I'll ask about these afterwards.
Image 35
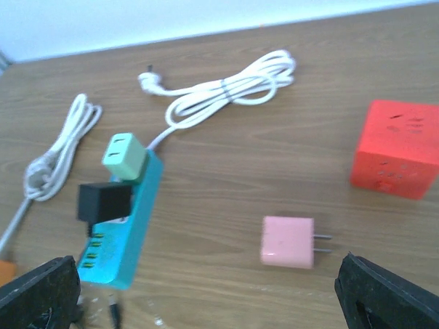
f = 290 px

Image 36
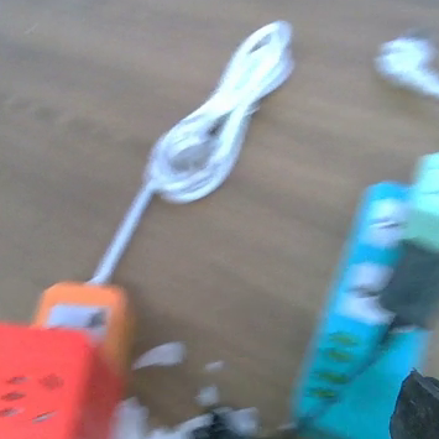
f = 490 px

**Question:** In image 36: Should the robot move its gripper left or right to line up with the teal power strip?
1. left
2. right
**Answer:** 2

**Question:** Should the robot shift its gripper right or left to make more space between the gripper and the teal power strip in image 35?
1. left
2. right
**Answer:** 2

